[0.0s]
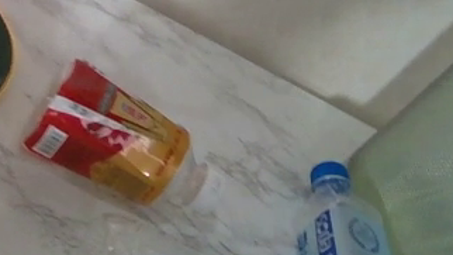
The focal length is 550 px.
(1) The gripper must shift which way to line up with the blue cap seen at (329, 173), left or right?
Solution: right
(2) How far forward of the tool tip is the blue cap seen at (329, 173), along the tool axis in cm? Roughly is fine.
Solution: 29
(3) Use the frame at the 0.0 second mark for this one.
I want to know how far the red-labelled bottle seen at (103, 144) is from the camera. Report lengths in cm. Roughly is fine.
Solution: 33
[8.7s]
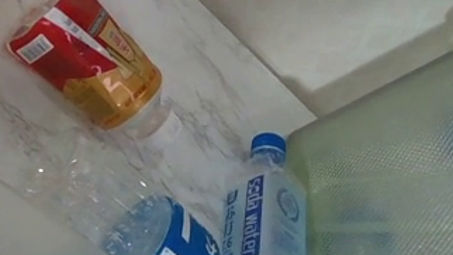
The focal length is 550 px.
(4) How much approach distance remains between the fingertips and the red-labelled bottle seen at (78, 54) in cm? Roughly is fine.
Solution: 23
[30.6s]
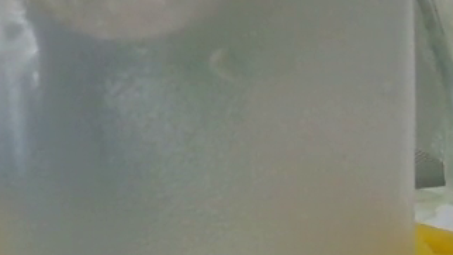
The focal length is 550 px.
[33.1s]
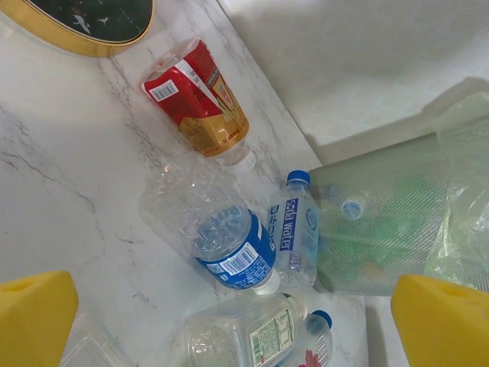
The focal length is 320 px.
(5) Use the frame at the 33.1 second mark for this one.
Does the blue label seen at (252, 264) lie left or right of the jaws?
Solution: right
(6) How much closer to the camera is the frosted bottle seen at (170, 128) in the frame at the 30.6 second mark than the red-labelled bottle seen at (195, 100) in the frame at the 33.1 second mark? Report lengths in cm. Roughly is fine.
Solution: 20
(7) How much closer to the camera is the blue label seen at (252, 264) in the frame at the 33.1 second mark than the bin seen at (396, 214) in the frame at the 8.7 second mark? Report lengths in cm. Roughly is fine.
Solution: 19
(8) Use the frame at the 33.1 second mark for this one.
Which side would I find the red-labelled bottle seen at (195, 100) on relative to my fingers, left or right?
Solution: left
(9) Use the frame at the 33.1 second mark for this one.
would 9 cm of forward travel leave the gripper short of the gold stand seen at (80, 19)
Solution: yes
